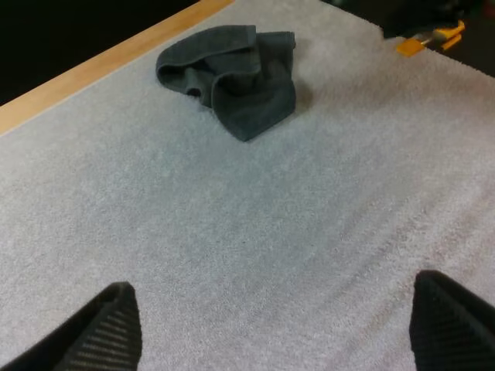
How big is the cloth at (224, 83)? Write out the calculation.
True size: about 17.6 cm
Edges: (162, 83), (293, 83)
Size in the image = 293 - 162 = 131 px
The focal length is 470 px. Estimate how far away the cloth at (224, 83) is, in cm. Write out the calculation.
Depth = focal length * true size / size in the image = 470 * 17.6 / 131 = 63.1 cm
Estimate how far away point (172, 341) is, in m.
0.419
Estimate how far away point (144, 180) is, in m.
0.540
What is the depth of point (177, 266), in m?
0.467
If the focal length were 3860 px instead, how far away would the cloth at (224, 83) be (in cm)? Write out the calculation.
Depth = focal length * true size / size in the image = 3860 * 17.6 / 131 = 518.6 cm
